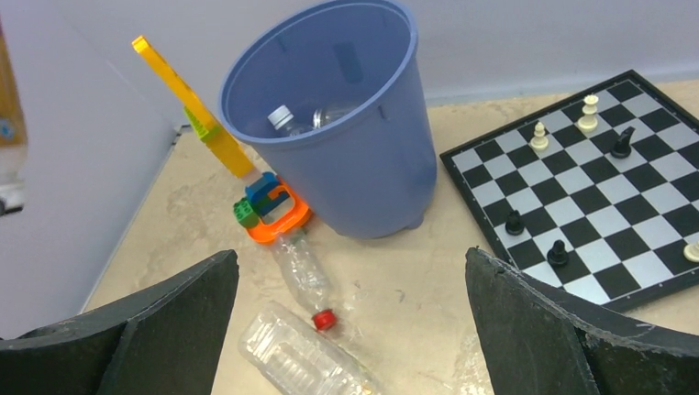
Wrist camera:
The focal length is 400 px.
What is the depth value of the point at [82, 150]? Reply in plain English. In camera coordinates, the point at [82, 150] has a depth of 83.3 centimeters.
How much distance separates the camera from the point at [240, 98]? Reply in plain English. The distance from the camera to the point at [240, 98] is 51.5 centimeters.
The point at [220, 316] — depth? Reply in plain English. The depth of the point at [220, 316] is 12.7 centimeters.
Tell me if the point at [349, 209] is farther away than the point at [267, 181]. no
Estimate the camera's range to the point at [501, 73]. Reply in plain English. The range from the camera to the point at [501, 73] is 68.2 centimeters.
